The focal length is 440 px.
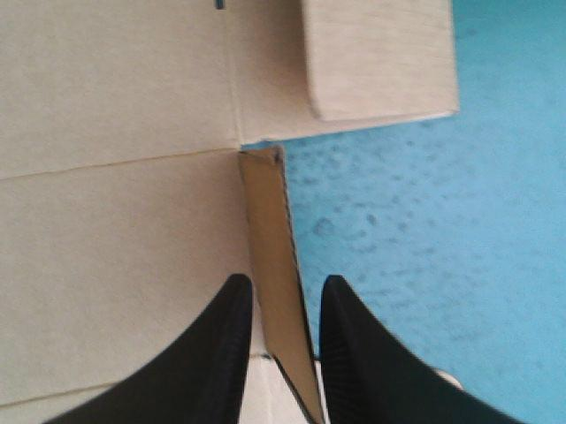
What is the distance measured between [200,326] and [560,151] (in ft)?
0.630

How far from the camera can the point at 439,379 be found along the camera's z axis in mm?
73

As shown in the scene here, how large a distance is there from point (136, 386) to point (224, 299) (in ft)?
0.112

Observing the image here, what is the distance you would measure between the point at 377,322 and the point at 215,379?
0.127ft

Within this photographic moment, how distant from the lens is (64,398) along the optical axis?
0.183 meters

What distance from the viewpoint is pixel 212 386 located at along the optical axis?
69 mm

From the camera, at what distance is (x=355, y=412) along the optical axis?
75mm

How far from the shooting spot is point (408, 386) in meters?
0.070

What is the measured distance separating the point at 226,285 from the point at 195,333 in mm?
22

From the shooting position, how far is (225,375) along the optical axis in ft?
0.244

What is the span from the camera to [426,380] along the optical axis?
0.237 feet

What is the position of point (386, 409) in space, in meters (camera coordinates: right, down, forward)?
(0.015, 0.031, 0.063)

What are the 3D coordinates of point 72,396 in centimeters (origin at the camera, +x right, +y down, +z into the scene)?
(-8.7, 8.5, 18.4)

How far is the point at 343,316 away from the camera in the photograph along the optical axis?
0.095 m

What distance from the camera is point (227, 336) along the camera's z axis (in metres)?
0.086

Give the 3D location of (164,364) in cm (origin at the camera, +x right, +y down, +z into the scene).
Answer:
(-2.0, 3.0, 7.6)
